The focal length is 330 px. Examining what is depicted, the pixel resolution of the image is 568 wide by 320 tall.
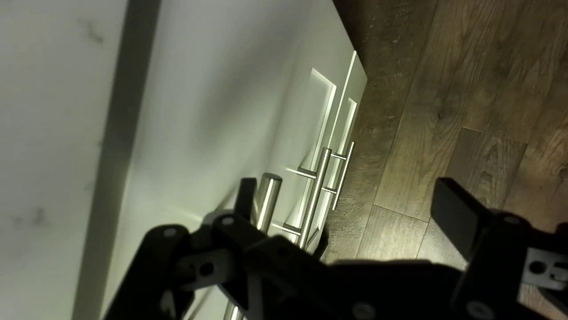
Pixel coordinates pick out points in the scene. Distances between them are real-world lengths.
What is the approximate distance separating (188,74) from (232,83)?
1.58 inches

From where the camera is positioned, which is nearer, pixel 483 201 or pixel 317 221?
pixel 317 221

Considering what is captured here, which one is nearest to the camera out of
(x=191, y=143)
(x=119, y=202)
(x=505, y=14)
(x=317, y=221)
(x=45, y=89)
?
(x=45, y=89)

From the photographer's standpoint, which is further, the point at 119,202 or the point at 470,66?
the point at 470,66

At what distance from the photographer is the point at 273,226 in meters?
0.385

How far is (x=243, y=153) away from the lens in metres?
0.221

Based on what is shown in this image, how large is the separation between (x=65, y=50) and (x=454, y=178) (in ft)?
3.135

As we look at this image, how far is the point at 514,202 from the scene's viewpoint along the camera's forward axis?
0.843m

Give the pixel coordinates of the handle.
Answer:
[269, 197]

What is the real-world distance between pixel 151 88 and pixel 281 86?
0.148m

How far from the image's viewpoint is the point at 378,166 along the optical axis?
0.943 meters

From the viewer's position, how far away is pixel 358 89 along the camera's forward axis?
28.29 inches

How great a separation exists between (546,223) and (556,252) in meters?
0.923

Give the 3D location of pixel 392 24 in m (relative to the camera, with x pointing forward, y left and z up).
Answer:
(0.906, -0.294, 0.379)

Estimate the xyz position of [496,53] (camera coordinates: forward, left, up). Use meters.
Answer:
(0.831, -0.537, 0.274)

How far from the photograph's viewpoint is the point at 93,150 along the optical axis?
9.2 centimetres

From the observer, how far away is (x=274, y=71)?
23.1 centimetres

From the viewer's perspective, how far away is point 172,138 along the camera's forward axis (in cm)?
14.0
